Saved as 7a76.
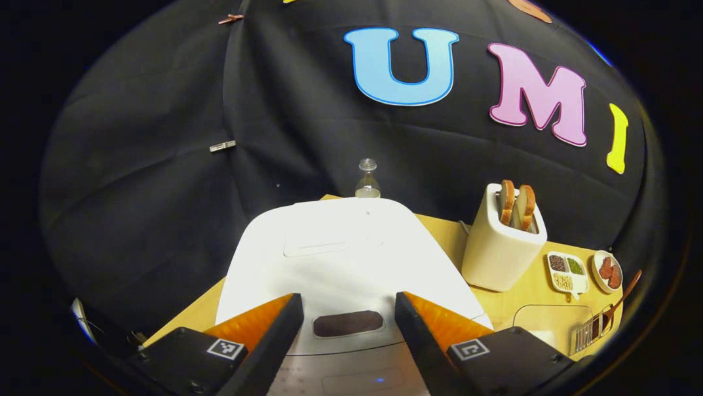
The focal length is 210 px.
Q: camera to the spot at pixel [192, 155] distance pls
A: about 22 inches
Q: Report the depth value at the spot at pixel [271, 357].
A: about 3 inches
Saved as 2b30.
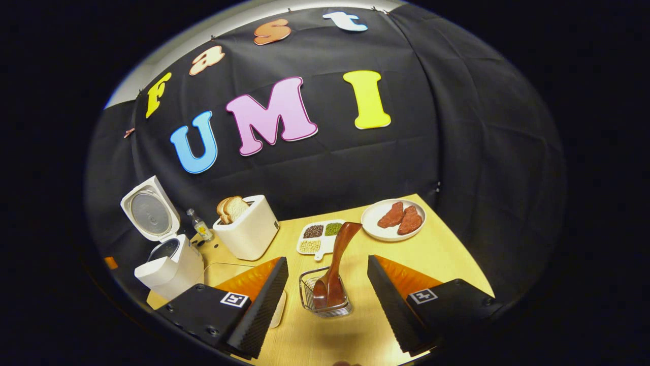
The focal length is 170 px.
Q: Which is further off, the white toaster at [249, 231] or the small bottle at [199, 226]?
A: the small bottle
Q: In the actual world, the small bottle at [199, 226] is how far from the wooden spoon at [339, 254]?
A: about 27 inches
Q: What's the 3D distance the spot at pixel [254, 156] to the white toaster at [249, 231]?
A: about 15 inches
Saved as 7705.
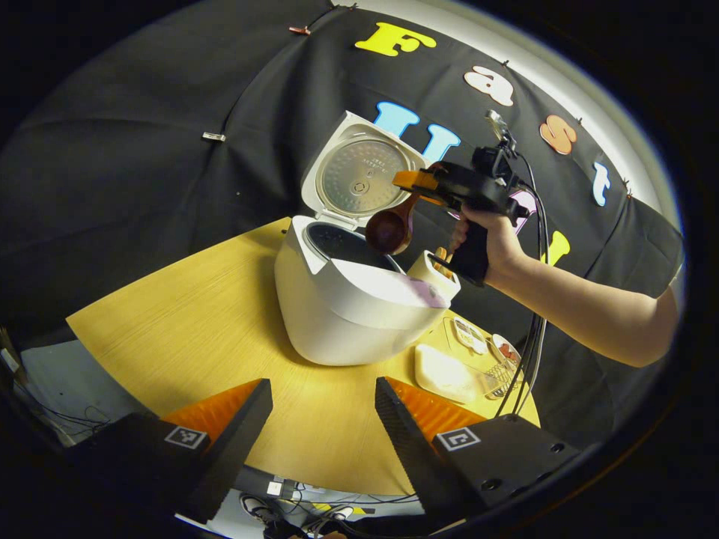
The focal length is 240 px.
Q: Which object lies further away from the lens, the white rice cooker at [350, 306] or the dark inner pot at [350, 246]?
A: the dark inner pot
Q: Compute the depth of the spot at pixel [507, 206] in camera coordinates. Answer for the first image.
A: about 11 inches
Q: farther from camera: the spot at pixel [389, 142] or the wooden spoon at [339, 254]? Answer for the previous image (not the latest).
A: the spot at pixel [389, 142]
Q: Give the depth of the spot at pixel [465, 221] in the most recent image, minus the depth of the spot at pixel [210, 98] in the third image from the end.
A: -9 inches
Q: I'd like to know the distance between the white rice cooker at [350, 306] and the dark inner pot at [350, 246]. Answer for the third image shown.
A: about 10 inches
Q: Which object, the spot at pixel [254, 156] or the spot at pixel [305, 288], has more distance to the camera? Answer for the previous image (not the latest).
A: the spot at pixel [254, 156]
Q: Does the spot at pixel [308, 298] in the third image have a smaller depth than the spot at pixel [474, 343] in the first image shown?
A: no
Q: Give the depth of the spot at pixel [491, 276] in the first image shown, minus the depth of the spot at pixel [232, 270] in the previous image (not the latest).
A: -4 inches
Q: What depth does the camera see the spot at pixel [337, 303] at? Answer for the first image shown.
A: about 6 inches
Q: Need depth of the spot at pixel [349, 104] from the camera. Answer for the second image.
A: about 24 inches
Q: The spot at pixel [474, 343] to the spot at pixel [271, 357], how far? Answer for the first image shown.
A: about 4 inches
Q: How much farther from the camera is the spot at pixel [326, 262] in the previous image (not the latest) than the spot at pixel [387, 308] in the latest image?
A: 5 inches
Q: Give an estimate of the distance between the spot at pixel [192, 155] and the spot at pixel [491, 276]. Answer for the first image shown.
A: about 36 inches
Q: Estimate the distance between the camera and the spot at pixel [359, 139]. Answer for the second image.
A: about 26 inches
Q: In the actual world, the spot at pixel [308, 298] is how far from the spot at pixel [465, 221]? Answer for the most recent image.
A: about 9 inches
